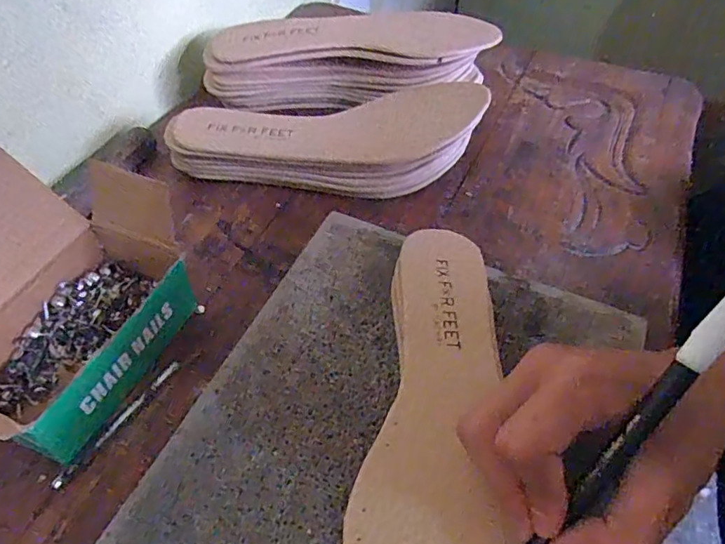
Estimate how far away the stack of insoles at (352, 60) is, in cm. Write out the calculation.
Endpoints: (203, 60), (501, 40)
Real size ~ 26.9 cm
Size in the image = sqrt((501 - 203)**2 + (60 - 40)**2) = 299 px
Focal length ~ 520 px
Depth = focal length * real size / size in the image = 520 * 26.9 / 299 = 46.8 cm
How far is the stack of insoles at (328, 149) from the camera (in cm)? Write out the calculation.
Endpoints: (164, 142), (487, 110)
Real size ~ 25.5 cm
Size in the image = sqrt((487 - 164)**2 + (142 - 110)**2) = 325 px
Depth = focal length * real size / size in the image = 520 * 25.5 / 325 = 40.8 cm
